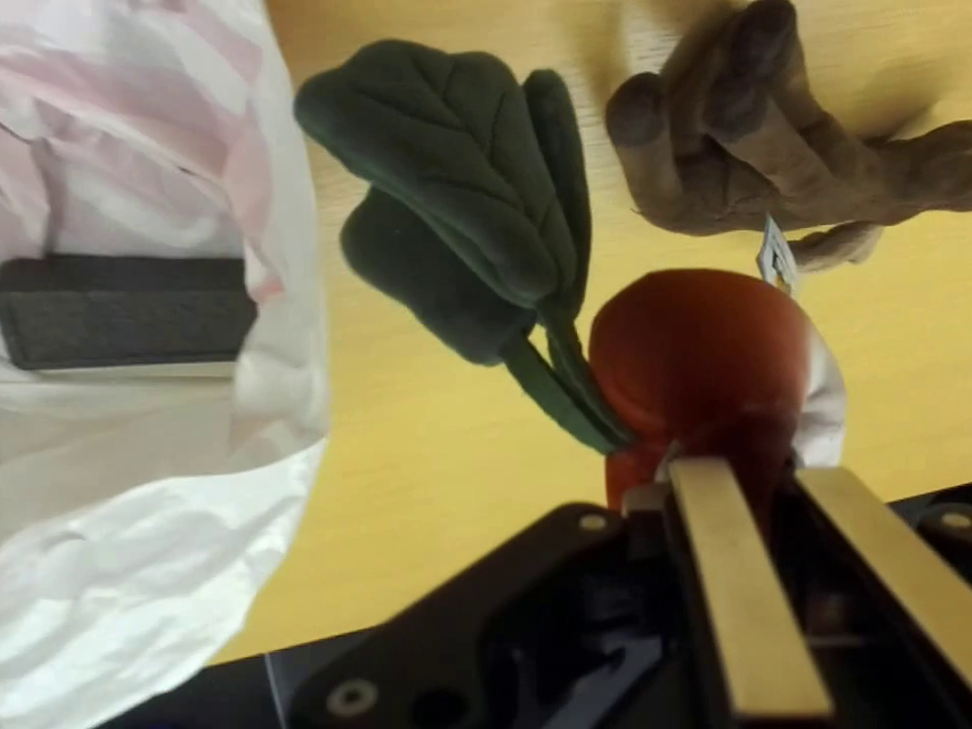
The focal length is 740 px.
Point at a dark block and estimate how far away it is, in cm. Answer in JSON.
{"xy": [129, 314], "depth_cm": 38.4}
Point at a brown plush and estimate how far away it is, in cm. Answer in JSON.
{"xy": [788, 182], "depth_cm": 37.0}
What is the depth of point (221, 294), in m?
0.394
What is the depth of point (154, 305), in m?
0.385
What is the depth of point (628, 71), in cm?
37.1
